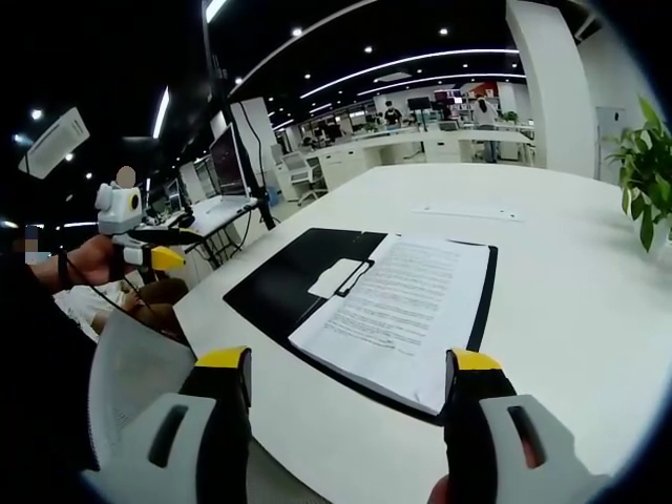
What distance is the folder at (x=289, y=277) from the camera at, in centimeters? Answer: Somewhere near 44.5 cm.
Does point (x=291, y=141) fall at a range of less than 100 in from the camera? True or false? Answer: false
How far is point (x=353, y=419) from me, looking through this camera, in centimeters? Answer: Looks like 18.4 cm.
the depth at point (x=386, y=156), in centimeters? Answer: The depth is 312.6 cm.
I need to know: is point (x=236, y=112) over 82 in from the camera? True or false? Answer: true
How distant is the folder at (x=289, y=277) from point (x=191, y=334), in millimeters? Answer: roughly 250 mm
